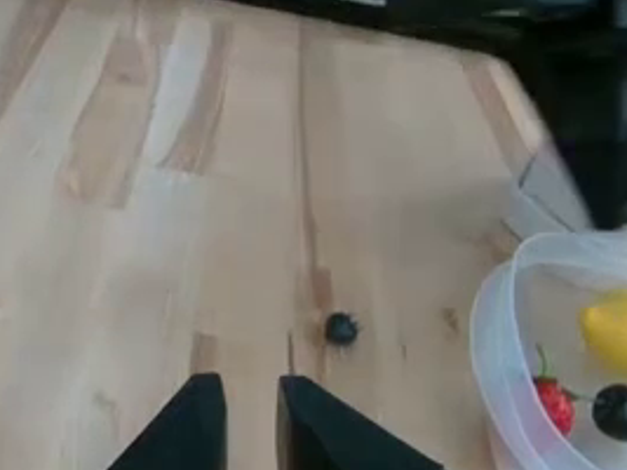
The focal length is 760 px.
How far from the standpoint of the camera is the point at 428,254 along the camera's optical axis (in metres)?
0.44

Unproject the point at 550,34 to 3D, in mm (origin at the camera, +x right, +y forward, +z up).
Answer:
(81, 288, 69)

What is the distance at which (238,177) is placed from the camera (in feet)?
1.49

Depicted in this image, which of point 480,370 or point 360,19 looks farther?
point 360,19

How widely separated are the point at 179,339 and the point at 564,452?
0.16 metres

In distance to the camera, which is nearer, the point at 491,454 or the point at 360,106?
the point at 491,454

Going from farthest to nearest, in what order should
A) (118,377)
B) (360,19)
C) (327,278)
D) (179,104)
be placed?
1. (360,19)
2. (179,104)
3. (327,278)
4. (118,377)

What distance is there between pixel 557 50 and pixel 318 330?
157 millimetres

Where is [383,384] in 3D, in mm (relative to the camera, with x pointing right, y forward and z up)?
(30, 349, -67)

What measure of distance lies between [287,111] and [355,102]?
60 millimetres

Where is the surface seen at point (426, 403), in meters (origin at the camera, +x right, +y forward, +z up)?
(0.048, 0.347, -0.074)

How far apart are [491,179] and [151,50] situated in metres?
0.25

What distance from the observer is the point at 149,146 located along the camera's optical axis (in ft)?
1.49

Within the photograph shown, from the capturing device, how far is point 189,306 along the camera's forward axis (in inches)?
13.97

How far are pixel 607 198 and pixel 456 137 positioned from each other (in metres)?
0.27

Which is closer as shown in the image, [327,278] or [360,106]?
[327,278]

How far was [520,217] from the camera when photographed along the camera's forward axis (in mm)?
474

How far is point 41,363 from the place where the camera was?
0.30 meters

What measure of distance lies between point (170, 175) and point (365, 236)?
0.12 metres

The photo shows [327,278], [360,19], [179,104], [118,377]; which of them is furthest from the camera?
[360,19]

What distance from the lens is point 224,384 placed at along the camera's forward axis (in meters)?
0.32

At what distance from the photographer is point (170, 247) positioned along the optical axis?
1.261 feet

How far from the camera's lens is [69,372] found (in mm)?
304
